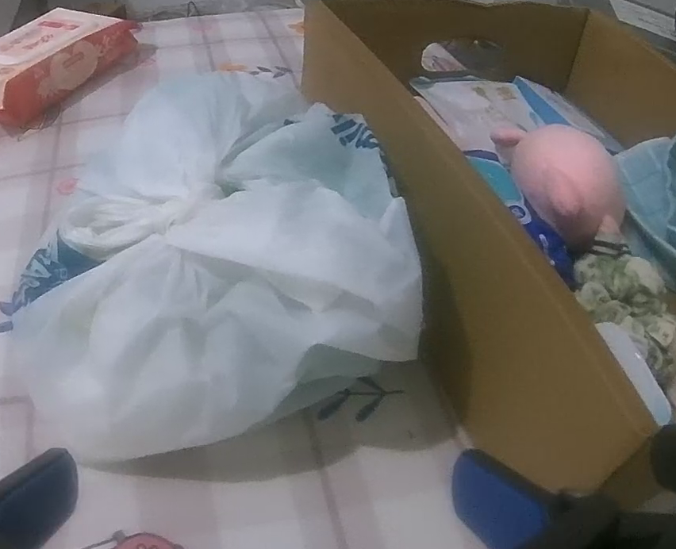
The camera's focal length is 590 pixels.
[request] How far apart are pixel (415, 381) and pixel (404, 222) in real space, point to point in centimetres?
[reply] About 11.2cm.
[request] Pixel (562, 365) and pixel (406, 344): distance in centimetres?
[reply] About 6.8cm.
[request] checking depth order, pixel (562, 365) or pixel (147, 167) nearer the camera?
[reply] Pixel (562, 365).
[request] How far back from pixel (404, 222) is pixel (72, 20) along the optical axis in centimetres?
[reply] About 28.4cm.
[request] What is the distance between pixel (147, 167) and pixel (72, 20), measured point to point in centimetres?
[reply] About 37.9cm.
[request] please estimate depth for pixel (406, 344)
(Unit: centimetres)
[reply] About 25.2cm.
